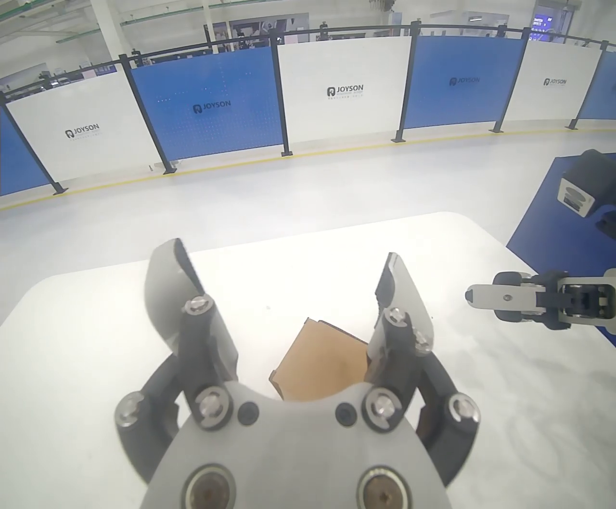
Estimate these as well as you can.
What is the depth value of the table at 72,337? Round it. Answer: About 36 centimetres
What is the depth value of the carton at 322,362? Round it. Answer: About 23 centimetres
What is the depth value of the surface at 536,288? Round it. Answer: About 17 centimetres
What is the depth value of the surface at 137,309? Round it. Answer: About 40 centimetres
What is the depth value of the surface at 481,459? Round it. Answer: About 21 centimetres
